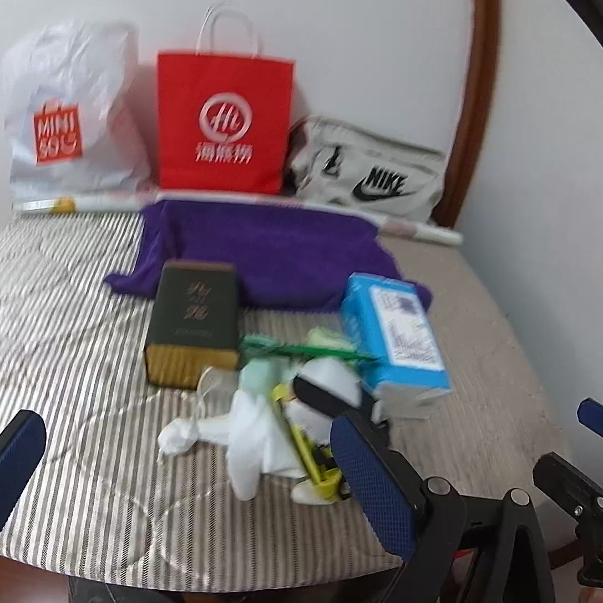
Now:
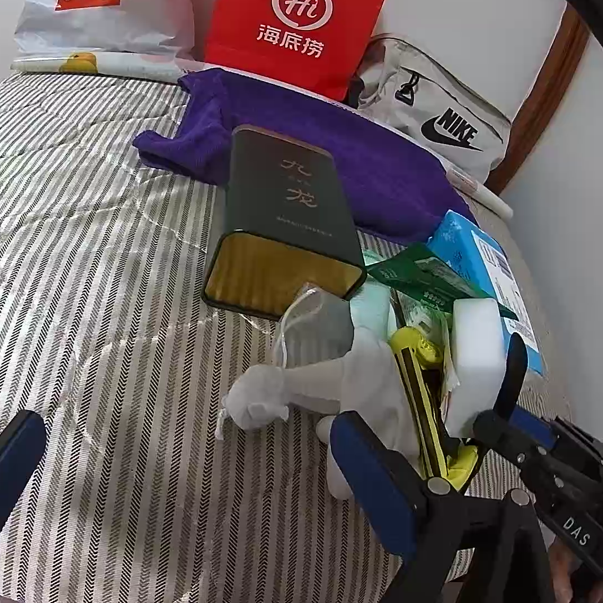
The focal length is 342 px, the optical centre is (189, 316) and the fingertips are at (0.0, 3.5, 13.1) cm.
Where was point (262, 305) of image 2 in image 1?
[190, 383]
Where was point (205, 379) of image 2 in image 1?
[151, 431]
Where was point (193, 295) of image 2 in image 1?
[144, 383]
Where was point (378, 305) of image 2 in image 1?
[261, 371]
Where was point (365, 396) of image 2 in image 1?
[241, 433]
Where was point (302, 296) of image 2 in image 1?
[202, 376]
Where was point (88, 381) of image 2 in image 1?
[83, 437]
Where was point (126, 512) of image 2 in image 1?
[106, 508]
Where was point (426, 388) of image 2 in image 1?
[295, 423]
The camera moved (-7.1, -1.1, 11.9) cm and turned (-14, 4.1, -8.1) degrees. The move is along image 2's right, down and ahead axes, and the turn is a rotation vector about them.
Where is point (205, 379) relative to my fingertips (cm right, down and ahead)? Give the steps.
In image 1: (151, 431)
Lens distortion: small
With the camera's turn undone = (151, 431) rotated by (14, -4.1, 8.1) degrees = (119, 337)
Disparity in x = 119 − 205 = -86 px
Pixels from centre = 119 − 189 = -70 px
Depth = (focal length × move right − pixels from centre × move ahead) ÷ disparity = (342 × (-7.1) − (-70) × 11.9) ÷ (-86) = (-2428.2 − (-833)) ÷ (-86) = -1595.2 ÷ (-86) = 18.5 cm
Right of the camera = (x − centre x) × depth ÷ focal length = (205 − 189) × 18.5 ÷ 342 = 0.9 cm
Down from the camera = (y − centre y) × depth ÷ focal length = (379 − 316) × 18.5 ÷ 342 = 3.4 cm
From the fingertips = (right, down, depth) − fingertips = (0.9, 3.4, 18.5) − (0.0, 3.5, 13.1) = (0.9, -0.1, 5.4) cm
If I closed now, would that point be between the fingertips? no
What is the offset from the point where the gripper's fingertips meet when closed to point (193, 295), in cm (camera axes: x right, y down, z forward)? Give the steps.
In image 1: (144, 383)
Lens distortion: small
With the camera's turn undone = (144, 383) rotated by (14, -4.1, 8.1) degrees = (117, 290)
Disparity in x = 117 − 193 = -76 px
Pixels from centre = 117 − 189 = -72 px
Depth = (focal length × move right − pixels from centre × move ahead) ÷ disparity = (342 × (-7.1) − (-72) × 11.9) ÷ (-76) = (-2428.2 − (-856.8)) ÷ (-76) = -1571.4 ÷ (-76) = 20.7 cm
Right of the camera = (x − centre x) × depth ÷ focal length = (193 − 189) × 20.7 ÷ 342 = 0.2 cm
Down from the camera = (y − centre y) × depth ÷ focal length = (295 − 316) × 20.7 ÷ 342 = -1.3 cm
From the fingertips = (right, down, depth) − fingertips = (0.2, -1.3, 20.7) − (0.0, 3.5, 13.1) = (0.2, -4.8, 7.6) cm
If I closed now, would that point be between the fingertips? no
